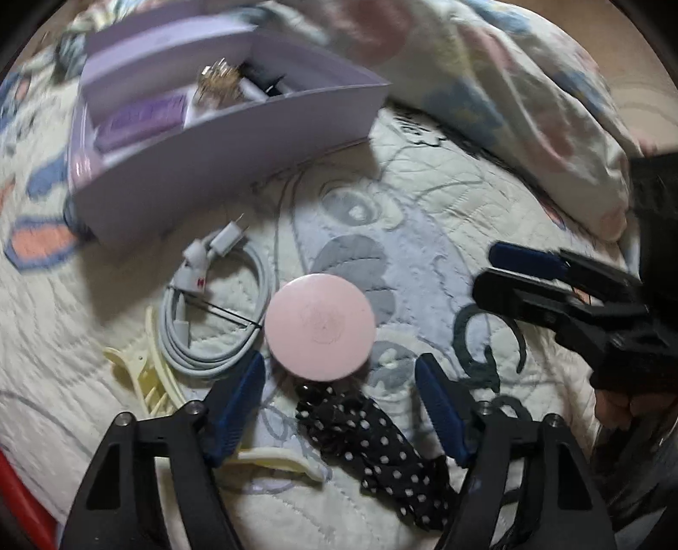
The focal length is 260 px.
Input: Depth reading at the surface at (232, 233) in cm? Leave out the unit.
Output: 12.7
Input: Depth reading at the surface at (405, 90) in cm? Leave out the unit.
Output: 27.4
Input: Depth reading at the surface at (270, 325) in cm? Leave out the unit.
Output: 10.7
Input: Depth reading at the surface at (407, 94) in cm? Leave out the unit.
Output: 28.0
Input: Depth reading at the surface at (545, 286) in cm? Leave out the unit.
Output: 8.5
Input: Depth reading at the surface at (164, 396) in cm? Leave out the unit.
Output: 8.8
Input: At what distance from the camera does the surface at (498, 304) appear in cm? Leave out the unit.
Output: 10.0
